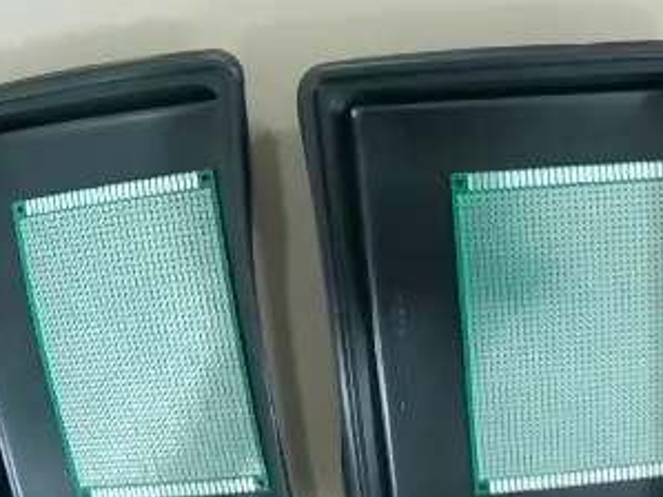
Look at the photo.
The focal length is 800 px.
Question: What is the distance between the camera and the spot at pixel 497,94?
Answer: around 25.5 cm

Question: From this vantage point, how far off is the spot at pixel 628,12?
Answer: around 25.5 cm

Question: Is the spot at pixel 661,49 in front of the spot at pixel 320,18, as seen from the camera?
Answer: yep

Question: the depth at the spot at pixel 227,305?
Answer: around 28.1 cm

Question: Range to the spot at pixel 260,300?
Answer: around 28.3 cm

